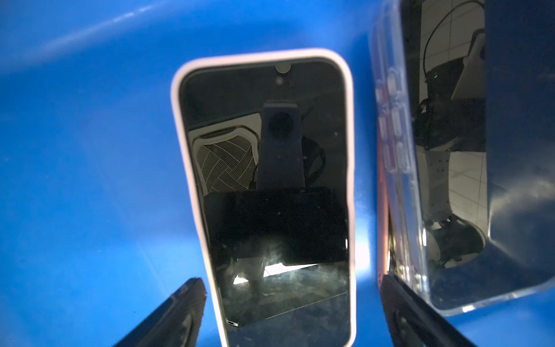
**What's the image-vertical offset of the phone at (263, 109) from the gripper's line in the wrist camera? I need it in cm. Round it.**
7 centimeters up

**Along the approach axis only, how far from the fingertips to the phone at (263, 109)? I need it in cm. Round it.**
4 centimeters

**left/right distance from the fingertips to the phone at (263, 109)
I need it in cm. Round it.**
1 centimeter left

